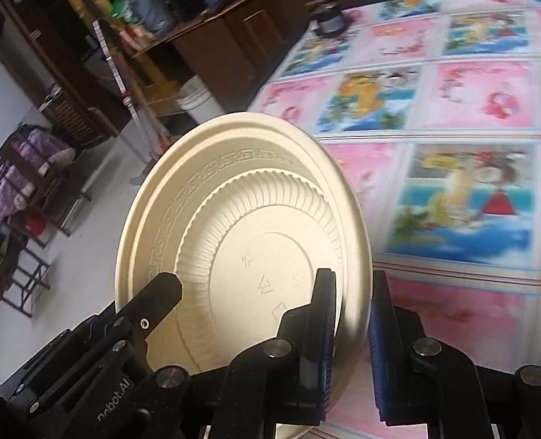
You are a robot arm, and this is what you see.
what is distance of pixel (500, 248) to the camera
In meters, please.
Maybe 0.231 m.

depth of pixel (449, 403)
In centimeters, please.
Roughly 5.8 cm from the viewpoint.

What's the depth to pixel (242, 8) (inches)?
About 54.5 in.

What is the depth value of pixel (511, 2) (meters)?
Around 0.384 m.

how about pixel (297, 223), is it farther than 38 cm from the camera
no

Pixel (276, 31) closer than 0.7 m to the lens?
no

